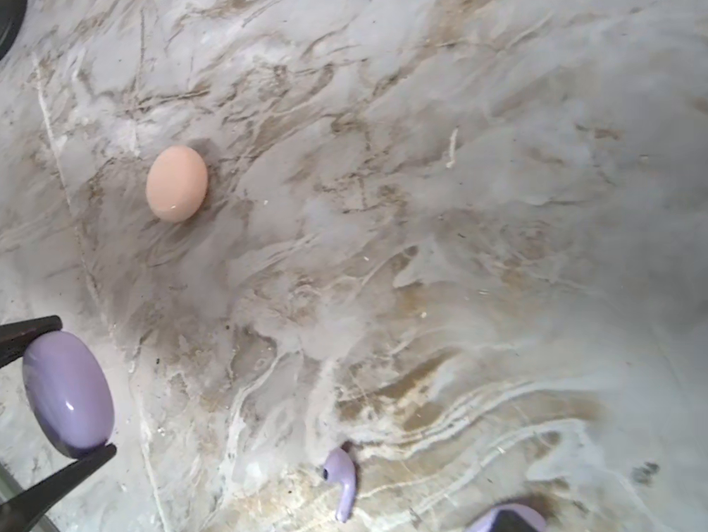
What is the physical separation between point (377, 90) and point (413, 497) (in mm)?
195

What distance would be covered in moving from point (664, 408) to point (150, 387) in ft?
0.904

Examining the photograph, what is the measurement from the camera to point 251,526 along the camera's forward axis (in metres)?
0.260

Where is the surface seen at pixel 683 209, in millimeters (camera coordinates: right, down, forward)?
(120, -20, 208)

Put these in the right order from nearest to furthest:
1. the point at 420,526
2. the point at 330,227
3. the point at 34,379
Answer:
the point at 34,379 → the point at 420,526 → the point at 330,227

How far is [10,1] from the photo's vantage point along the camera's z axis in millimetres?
466

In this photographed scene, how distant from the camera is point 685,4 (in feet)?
0.716

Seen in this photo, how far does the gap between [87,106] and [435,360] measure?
14.30 inches

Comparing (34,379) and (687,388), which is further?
(687,388)

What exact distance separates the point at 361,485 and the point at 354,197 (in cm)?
13.9

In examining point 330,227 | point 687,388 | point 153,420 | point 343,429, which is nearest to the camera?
point 687,388

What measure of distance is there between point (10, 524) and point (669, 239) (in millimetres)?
228

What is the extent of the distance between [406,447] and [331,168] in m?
0.143

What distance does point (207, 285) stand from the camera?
0.299 metres

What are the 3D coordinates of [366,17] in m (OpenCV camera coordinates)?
(0.005, -0.133, 0.279)

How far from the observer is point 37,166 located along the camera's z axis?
1.361ft

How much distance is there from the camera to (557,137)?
229 mm

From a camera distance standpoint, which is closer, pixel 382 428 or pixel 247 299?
pixel 382 428

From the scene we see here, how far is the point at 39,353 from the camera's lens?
0.530 ft

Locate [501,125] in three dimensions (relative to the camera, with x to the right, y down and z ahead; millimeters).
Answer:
(65, -61, 240)

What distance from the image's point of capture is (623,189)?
21.6 centimetres

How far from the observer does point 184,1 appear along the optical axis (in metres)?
0.352

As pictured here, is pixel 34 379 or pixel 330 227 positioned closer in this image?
pixel 34 379
